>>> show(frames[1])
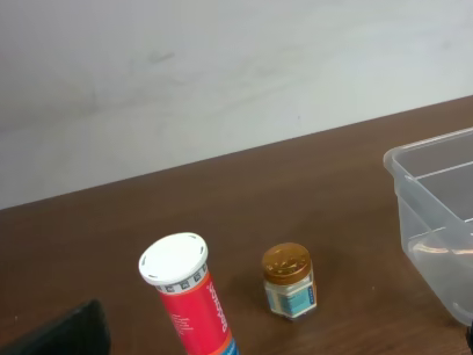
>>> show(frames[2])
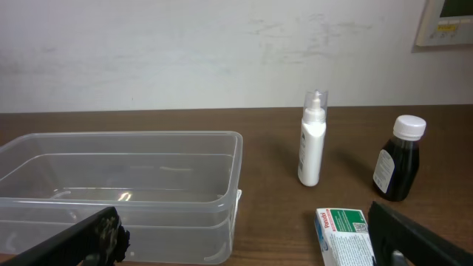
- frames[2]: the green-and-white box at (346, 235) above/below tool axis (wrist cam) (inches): 4.9 down
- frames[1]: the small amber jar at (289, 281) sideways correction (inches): 0.1 to the left
